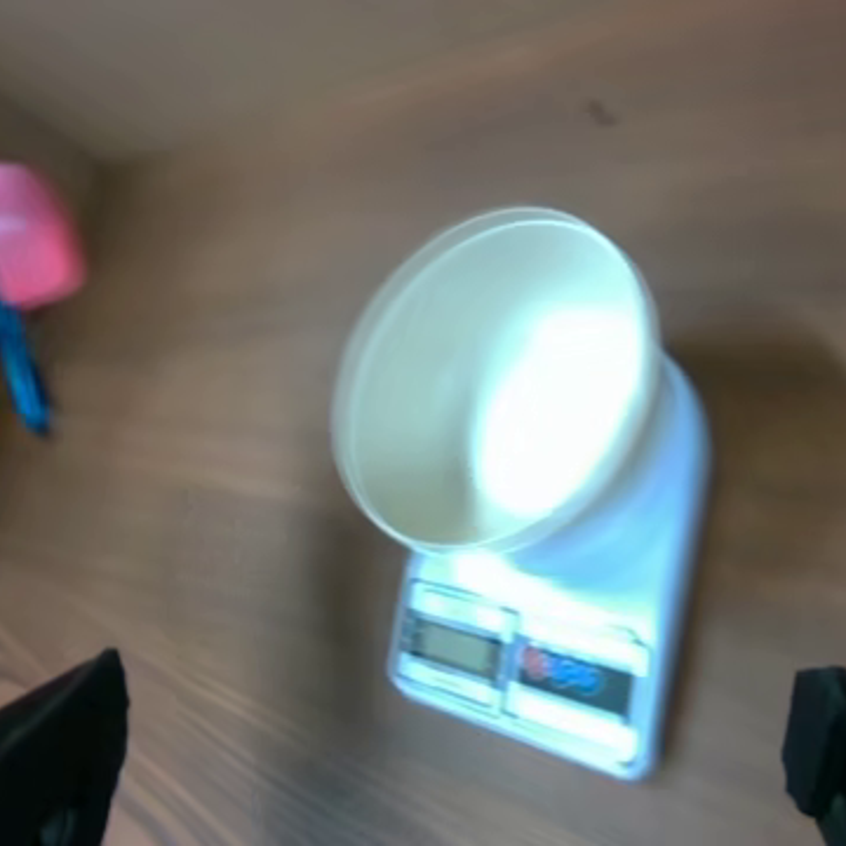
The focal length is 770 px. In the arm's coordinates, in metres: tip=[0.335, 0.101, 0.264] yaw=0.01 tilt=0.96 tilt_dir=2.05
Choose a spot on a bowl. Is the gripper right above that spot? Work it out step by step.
Bowl: pixel (501, 374)
Where the gripper would land: (841, 725)
Gap right in the picture ~ -0.138 m
Gap up in the picture ~ 0.180 m
Picture right, in the arm's axes = (cos(yaw), sin(yaw)) = (cos(0.01), sin(0.01)) = (1.000, 0.010)
Picture up, in the arm's axes = (-sin(yaw), cos(yaw)) = (-0.010, 1.000)
Move = gap right * picture right + gap up * picture up = -0.138 * (1.000, 0.010) + 0.180 * (-0.010, 1.000) = (-0.140, 0.179) m
Target = tip + move = (0.335, 0.101) + (-0.140, 0.179) = (0.195, 0.280) m
Distance to move = sqrt((-0.140)**2 + 0.179**2) = 0.227 m
Lined up (within 0.02 m)? 0.227 >= 0.02, so no
